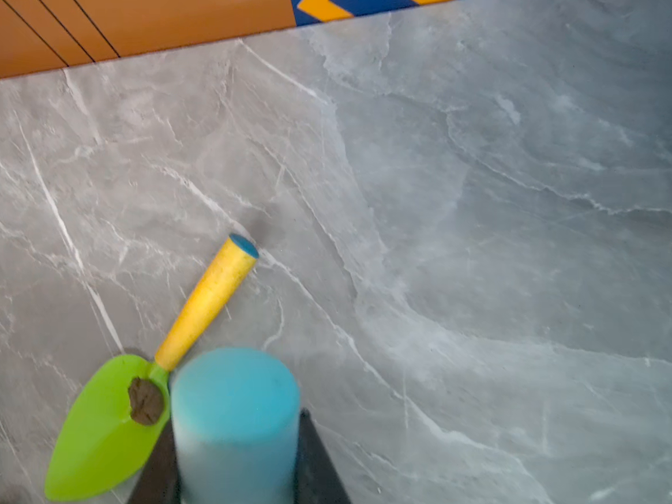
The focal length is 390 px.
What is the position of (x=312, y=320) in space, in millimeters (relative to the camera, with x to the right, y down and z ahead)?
(-18, 43, 272)

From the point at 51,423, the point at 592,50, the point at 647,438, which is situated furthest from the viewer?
the point at 592,50

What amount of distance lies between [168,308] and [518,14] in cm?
33.4

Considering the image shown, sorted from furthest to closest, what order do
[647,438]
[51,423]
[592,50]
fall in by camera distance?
1. [592,50]
2. [51,423]
3. [647,438]

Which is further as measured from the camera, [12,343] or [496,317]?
[12,343]

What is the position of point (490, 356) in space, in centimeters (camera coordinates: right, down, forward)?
(8.4, 5.5, 26.0)

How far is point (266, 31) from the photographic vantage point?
36.1cm

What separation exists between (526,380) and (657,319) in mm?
73

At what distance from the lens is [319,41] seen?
33.1 cm

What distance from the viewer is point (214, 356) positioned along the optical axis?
82 mm

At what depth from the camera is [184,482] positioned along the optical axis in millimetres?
74

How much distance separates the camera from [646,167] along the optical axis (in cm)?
28.1

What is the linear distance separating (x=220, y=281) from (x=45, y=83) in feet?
1.08

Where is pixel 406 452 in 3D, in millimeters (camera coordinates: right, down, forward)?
(36, 106, 249)

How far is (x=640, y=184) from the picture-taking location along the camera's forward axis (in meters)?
0.28

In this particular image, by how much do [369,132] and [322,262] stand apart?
0.328ft

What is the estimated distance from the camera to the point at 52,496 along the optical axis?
238mm

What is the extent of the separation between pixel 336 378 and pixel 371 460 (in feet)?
0.15

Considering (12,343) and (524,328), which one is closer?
(524,328)

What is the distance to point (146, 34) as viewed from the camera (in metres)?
0.35

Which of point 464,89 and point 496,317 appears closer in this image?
point 496,317

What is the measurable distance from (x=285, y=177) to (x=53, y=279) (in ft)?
0.73

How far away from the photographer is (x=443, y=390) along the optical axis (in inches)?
10.09
